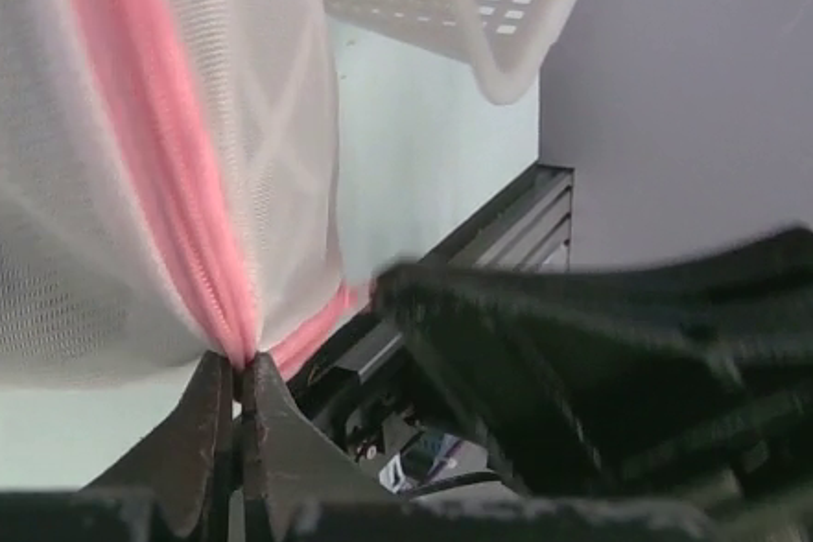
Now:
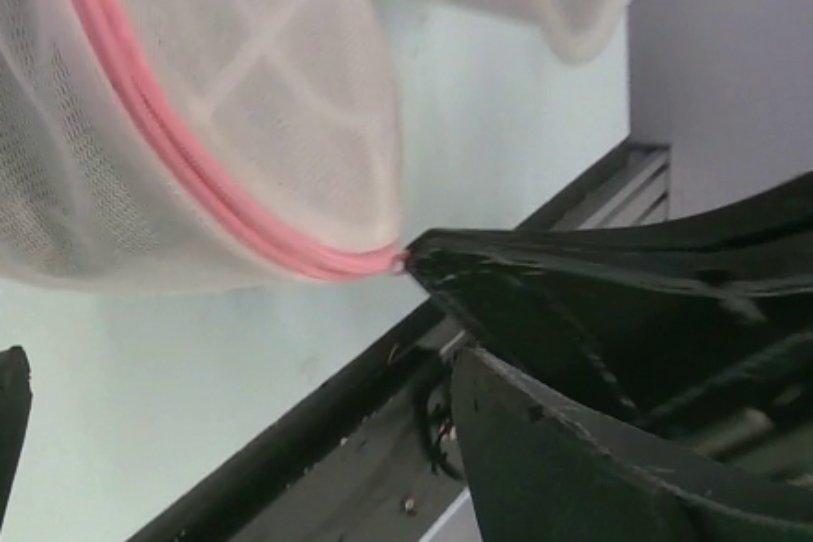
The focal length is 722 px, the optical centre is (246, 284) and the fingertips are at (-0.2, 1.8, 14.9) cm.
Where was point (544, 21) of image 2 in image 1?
[473, 59]
